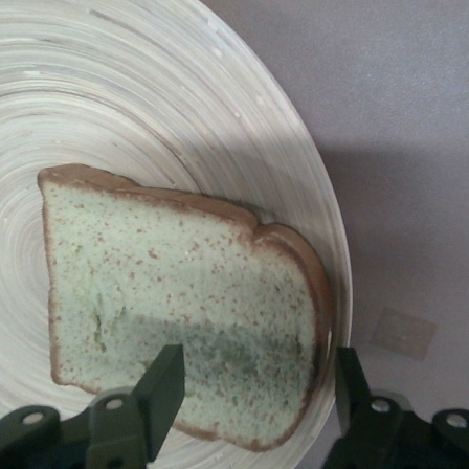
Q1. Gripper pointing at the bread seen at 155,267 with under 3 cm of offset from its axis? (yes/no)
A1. No.

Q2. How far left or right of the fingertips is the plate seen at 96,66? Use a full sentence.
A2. The left/right gap between the gripper fingers and the plate measures 7 cm to the left.

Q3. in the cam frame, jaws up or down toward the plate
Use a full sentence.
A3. As shown by the wrist cam, the gripper reaches the plate in aim by moving up.

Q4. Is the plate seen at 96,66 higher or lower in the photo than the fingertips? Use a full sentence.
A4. The plate seen at 96,66 is higher in the photo.

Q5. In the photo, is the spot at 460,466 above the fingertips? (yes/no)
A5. No.

